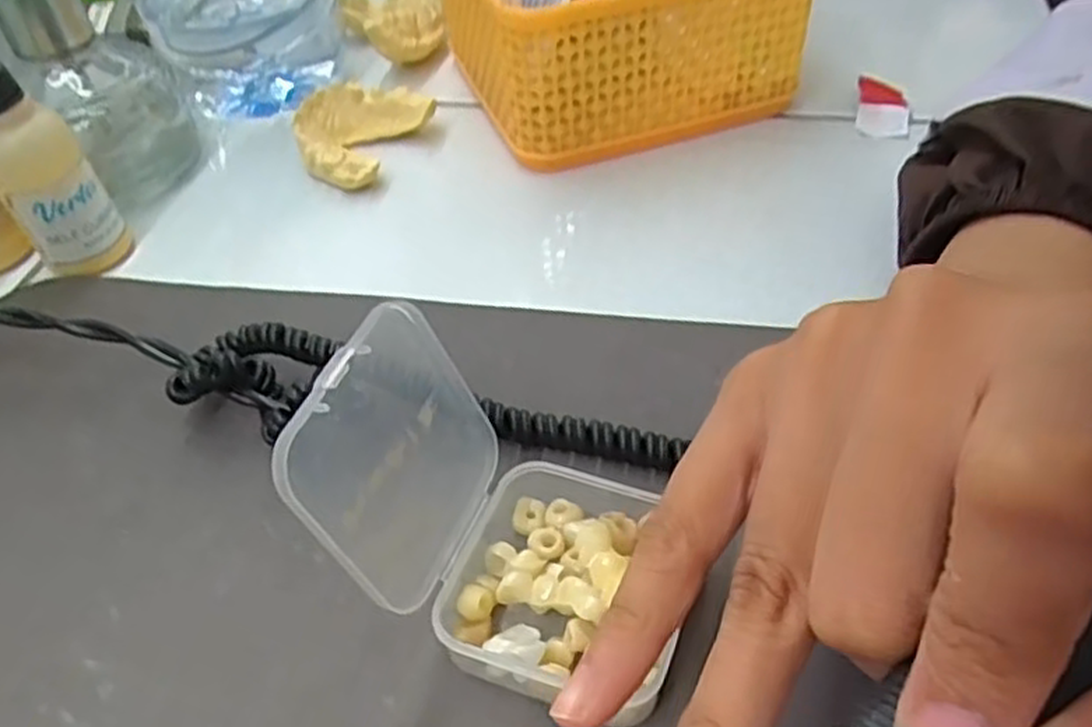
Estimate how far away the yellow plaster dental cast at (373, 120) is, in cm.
34.6
